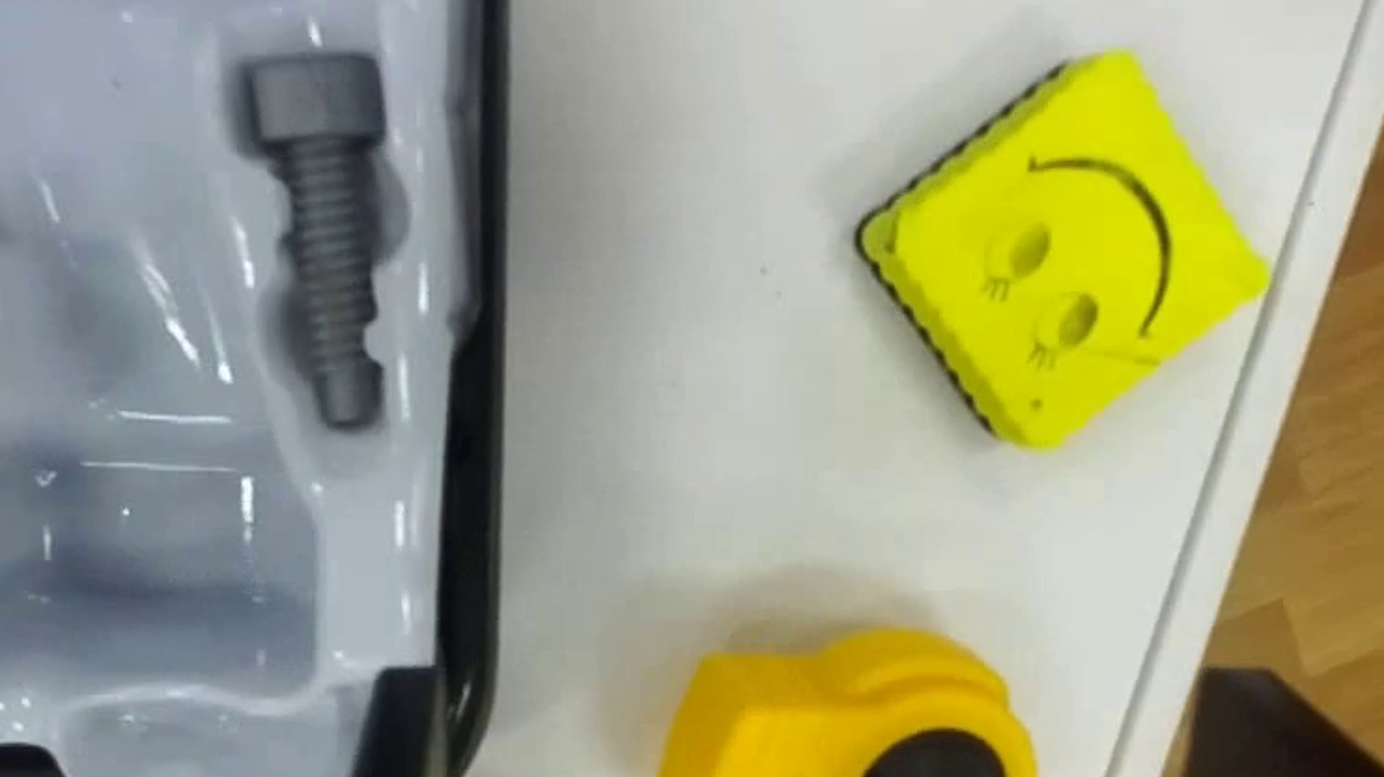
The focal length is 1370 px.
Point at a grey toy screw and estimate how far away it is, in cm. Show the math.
Location: (312, 94)
Opposite edges: (311, 54), (357, 427)
Apparent size = √((357 - 311)² + (427 - 54)²) = 376 px
Real size ≈ 5.4 cm
Depth = focal length × real size / apparent size = 1370 × 5.4 / 376 = 19.7 cm
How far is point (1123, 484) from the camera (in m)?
0.268
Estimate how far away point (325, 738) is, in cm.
22.5
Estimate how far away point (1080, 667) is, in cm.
27.7
